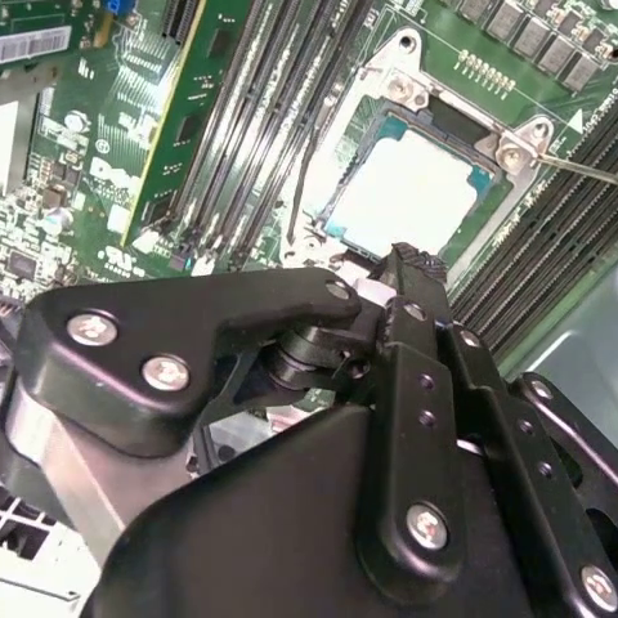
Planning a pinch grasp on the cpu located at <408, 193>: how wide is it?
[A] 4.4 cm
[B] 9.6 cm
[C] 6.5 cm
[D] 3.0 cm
A
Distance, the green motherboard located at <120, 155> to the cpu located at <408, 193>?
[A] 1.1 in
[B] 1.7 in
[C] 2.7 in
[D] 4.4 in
D
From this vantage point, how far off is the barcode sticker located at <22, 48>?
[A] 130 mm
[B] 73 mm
A
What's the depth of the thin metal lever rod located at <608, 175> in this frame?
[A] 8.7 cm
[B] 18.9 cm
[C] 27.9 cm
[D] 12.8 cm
B
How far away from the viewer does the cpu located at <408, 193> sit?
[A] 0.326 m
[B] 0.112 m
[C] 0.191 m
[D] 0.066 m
C
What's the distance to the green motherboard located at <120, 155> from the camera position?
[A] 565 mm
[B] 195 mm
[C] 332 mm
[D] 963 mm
B
